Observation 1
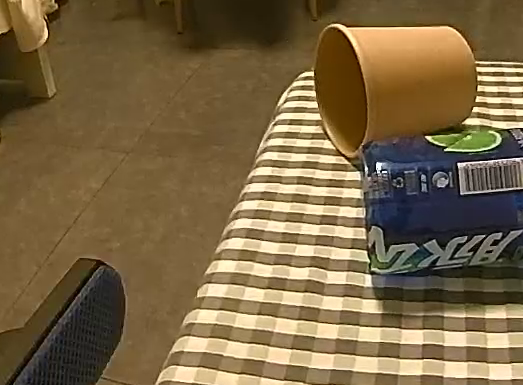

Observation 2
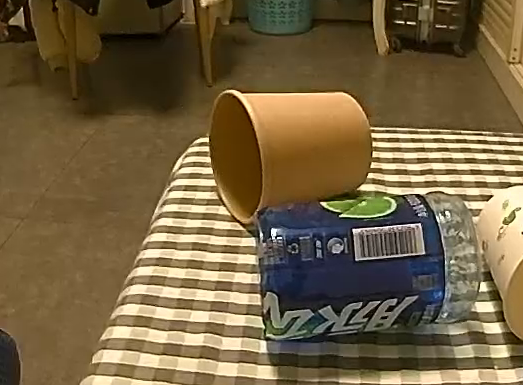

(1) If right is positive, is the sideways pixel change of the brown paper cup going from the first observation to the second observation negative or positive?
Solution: negative
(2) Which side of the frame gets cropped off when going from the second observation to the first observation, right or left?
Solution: right
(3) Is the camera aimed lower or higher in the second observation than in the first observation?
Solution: higher
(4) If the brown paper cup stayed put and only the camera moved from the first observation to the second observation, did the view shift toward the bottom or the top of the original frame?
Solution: the top
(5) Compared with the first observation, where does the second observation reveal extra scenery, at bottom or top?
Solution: top
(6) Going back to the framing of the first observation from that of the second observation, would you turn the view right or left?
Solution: left
